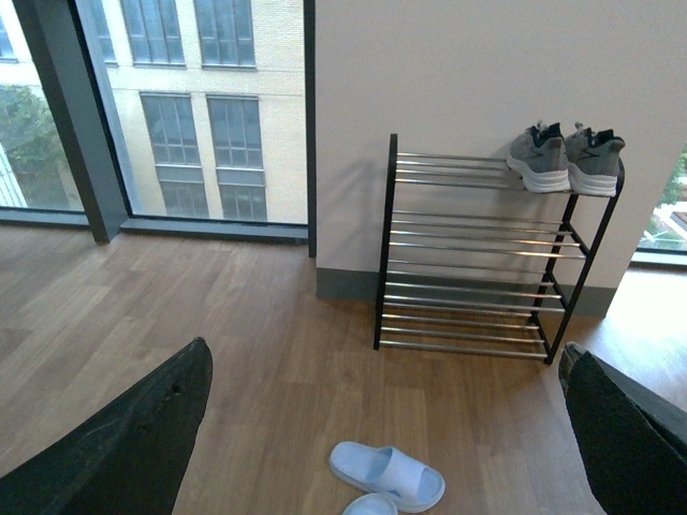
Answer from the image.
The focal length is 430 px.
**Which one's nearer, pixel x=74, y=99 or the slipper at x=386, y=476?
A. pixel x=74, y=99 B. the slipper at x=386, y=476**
B. the slipper at x=386, y=476

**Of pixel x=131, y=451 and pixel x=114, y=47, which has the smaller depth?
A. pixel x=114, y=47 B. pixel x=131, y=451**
B. pixel x=131, y=451

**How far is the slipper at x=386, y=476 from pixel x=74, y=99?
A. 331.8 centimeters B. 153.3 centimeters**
B. 153.3 centimeters

